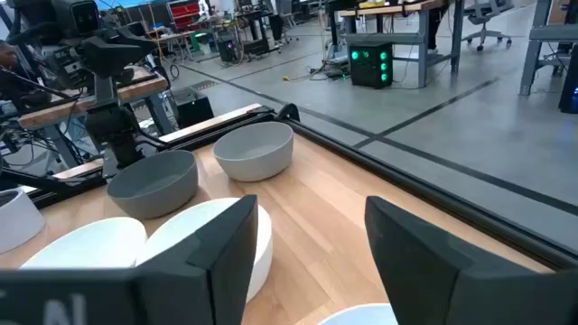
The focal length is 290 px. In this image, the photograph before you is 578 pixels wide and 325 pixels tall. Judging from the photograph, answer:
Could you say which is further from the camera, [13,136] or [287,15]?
[287,15]

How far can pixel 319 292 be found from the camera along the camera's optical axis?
32.1 centimetres

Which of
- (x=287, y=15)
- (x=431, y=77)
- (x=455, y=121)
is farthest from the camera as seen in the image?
(x=287, y=15)

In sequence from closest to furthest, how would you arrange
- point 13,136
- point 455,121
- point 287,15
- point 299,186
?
point 299,186, point 13,136, point 455,121, point 287,15

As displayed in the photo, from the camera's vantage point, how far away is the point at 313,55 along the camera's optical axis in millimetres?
5075

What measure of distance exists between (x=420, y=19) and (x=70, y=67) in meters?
3.19

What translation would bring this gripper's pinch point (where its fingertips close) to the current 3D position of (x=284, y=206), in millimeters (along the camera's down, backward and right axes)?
(52, -364, -18)

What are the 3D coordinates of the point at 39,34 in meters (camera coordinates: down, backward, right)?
(-0.210, -0.477, -0.412)

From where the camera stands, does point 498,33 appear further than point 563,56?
Yes

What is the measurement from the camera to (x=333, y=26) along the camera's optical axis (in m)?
4.26

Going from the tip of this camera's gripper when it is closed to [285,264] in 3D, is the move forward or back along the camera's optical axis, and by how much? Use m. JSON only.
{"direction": "forward", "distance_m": 0.259}

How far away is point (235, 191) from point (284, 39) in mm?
6176

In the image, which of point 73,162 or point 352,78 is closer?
point 73,162

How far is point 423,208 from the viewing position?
1.334 feet

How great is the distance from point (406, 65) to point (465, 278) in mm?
4125

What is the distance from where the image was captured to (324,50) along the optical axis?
470.0 centimetres

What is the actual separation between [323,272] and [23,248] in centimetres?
53.8

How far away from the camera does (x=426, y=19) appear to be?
9.350ft

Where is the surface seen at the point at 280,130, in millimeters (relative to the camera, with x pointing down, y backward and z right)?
(-68, -618, -19)

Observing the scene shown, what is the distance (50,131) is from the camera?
164.8 cm

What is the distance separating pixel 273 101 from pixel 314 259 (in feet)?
11.33

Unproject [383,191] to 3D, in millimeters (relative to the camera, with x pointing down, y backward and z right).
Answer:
(46, -457, 147)

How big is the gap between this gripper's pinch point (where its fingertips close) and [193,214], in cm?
30.8

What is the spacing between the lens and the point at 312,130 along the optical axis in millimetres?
667

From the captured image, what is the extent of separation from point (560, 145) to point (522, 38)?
3.03 metres

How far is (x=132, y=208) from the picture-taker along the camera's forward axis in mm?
482

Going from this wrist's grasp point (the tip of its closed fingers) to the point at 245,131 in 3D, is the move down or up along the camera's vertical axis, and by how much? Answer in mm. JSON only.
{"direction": "up", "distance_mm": 86}
